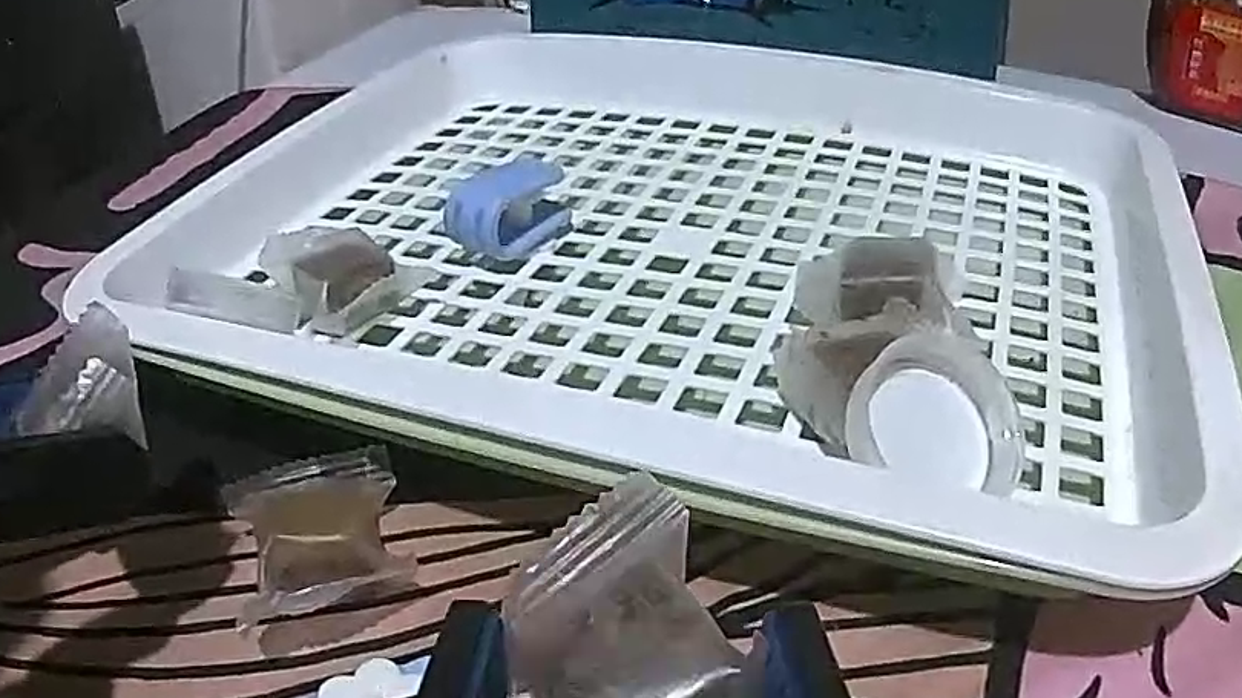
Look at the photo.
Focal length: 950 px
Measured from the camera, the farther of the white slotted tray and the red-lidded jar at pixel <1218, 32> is the red-lidded jar.
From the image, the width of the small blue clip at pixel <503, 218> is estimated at 38 mm.
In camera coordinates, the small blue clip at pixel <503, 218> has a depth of 280 mm.
